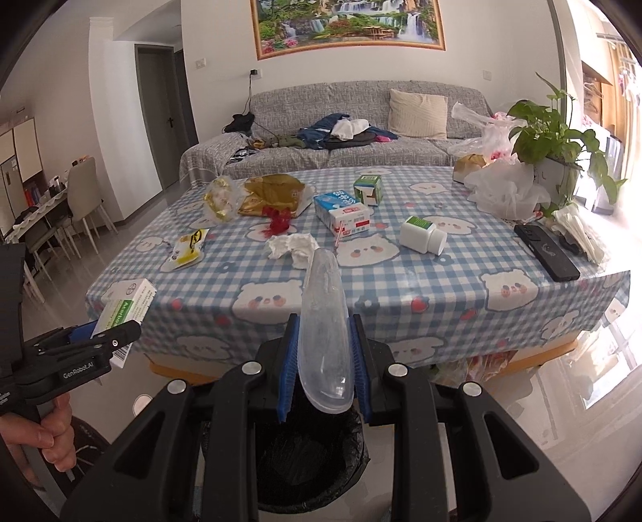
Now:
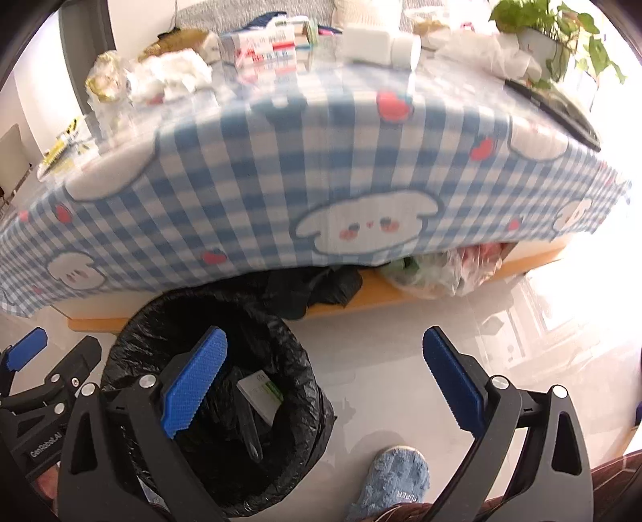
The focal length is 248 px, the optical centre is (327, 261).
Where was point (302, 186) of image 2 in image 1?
[373, 336]
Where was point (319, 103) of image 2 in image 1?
[385, 306]
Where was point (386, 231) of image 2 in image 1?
[414, 354]
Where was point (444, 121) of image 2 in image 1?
[444, 307]
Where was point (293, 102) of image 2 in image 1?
[374, 304]
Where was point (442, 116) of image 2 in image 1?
[443, 305]
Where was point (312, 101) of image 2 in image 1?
[382, 304]
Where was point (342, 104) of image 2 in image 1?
[395, 306]
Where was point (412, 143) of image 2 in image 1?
[427, 319]
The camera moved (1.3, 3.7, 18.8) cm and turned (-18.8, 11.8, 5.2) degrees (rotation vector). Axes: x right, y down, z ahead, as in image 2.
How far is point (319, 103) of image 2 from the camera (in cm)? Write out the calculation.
In image 1: (385, 306)
Lens distortion: too large to triangulate
Depth by eye ~ 11.5 cm
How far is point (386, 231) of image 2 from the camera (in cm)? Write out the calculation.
In image 1: (414, 354)
Lens distortion: too large to triangulate
Depth by eye ~ 21.2 cm
